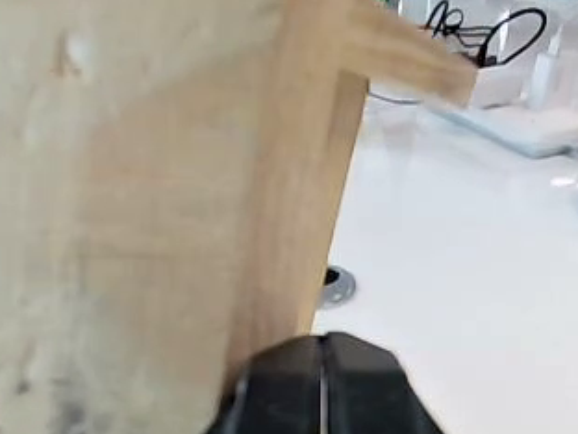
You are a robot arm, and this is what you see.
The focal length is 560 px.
* **camera depth of the surface at column 26, row 32:** 8.9cm
* **the surface at column 26, row 32 distance from the surface at column 158, row 433:** 6.2cm
* **range to the surface at column 202, row 69:** 8.3cm
* **the surface at column 121, row 286 observed depth:** 8.6cm
* **the surface at column 160, row 297 distance from viewpoint:** 8.4cm
* **3D distance between the surface at column 251, row 295 and the surface at column 202, row 69:** 3.2cm
